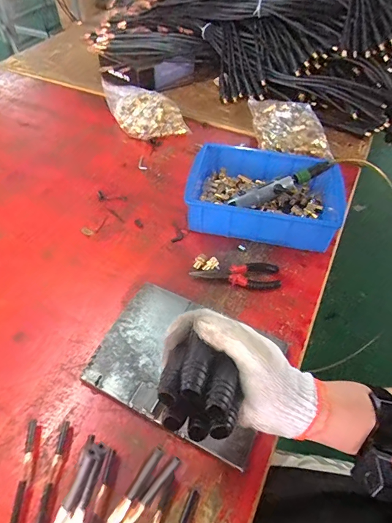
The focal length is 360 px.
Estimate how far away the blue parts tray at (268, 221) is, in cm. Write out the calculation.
Edges: (186, 183), (346, 210)
True span across the line of sight: about 33.2 cm
Span in pixels = sqrt((346 - 186)^2 + (210 - 183)^2) = 162 px
Depth = focal length * true span / span in pixels = 360 * 33.2 / 162 = 73.8 cm
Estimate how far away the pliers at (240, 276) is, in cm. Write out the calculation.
Edges: (189, 272), (278, 272)
True span across the line of sight: about 16.2 cm
Span in pixels = 278 - 189 = 89 px
Depth = focal length * true span / span in pixels = 360 * 16.2 / 89 = 65.5 cm
